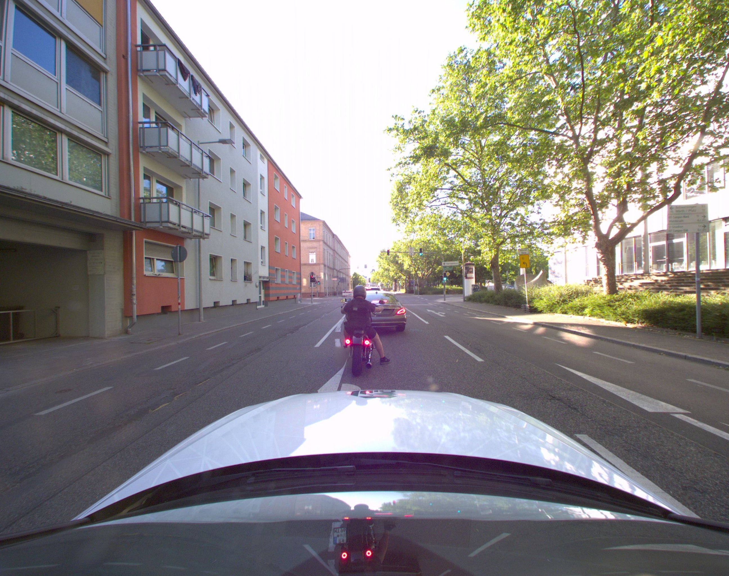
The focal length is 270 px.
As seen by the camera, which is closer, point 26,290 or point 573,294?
point 26,290

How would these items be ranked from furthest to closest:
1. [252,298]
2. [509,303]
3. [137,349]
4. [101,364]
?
1. [252,298]
2. [509,303]
3. [137,349]
4. [101,364]

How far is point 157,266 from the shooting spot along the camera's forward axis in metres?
11.3

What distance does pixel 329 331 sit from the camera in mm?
9828

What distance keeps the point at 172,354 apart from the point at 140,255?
527 centimetres

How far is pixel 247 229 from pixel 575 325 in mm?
19333

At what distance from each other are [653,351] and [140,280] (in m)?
15.6

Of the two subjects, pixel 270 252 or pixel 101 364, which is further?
pixel 270 252

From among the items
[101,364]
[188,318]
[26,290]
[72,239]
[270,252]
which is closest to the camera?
[101,364]

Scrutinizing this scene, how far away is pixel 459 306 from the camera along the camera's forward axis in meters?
22.1

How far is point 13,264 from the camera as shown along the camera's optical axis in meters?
9.13

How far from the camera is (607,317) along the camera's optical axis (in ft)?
33.8

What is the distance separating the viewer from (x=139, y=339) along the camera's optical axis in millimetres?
8892

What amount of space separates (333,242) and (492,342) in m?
55.6

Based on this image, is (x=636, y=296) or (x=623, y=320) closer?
(x=623, y=320)

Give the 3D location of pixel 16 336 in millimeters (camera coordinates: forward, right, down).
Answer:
(8743, -11328, 1582)

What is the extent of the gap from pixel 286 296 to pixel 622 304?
23.8 meters

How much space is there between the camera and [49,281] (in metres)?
9.07

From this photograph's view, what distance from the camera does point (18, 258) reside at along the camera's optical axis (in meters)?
9.12

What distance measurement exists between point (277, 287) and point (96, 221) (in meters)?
16.3

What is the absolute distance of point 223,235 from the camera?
51.1ft

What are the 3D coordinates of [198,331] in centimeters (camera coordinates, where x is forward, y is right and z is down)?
(1046, -656, 172)

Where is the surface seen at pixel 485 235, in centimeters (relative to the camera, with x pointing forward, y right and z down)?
(1684, 716, -310)
